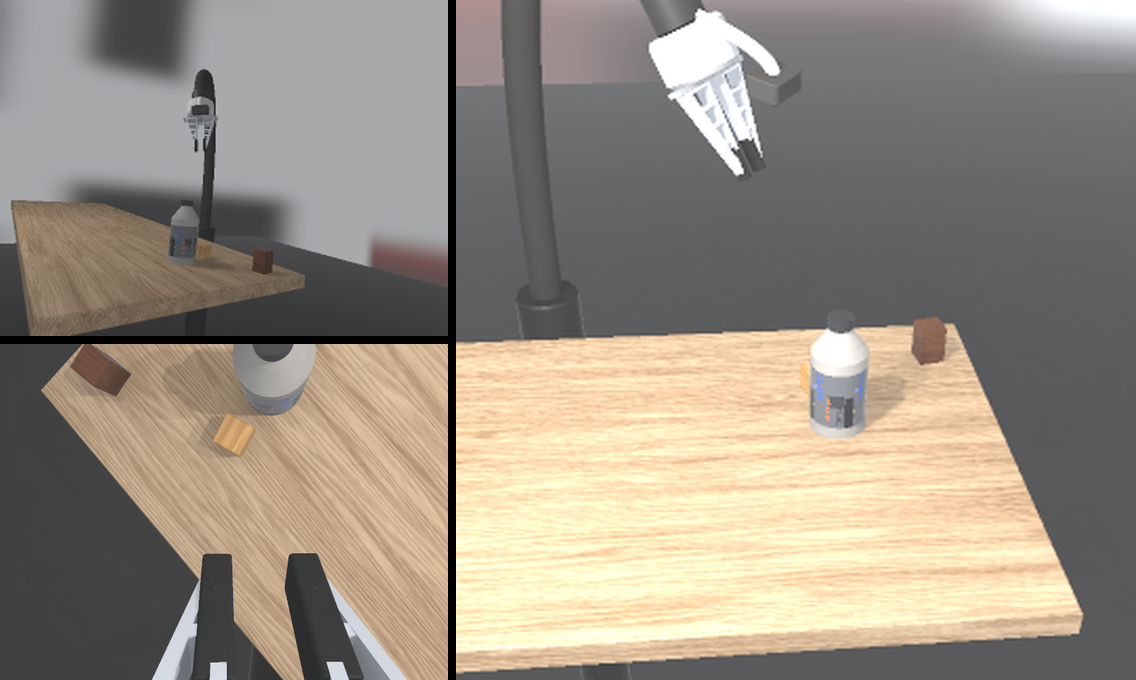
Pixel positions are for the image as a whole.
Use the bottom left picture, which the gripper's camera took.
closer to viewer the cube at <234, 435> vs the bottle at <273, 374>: the bottle
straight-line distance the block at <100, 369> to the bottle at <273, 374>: 19.4 cm
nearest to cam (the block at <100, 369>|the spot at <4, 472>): the block at <100, 369>
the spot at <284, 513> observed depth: 37.4 cm
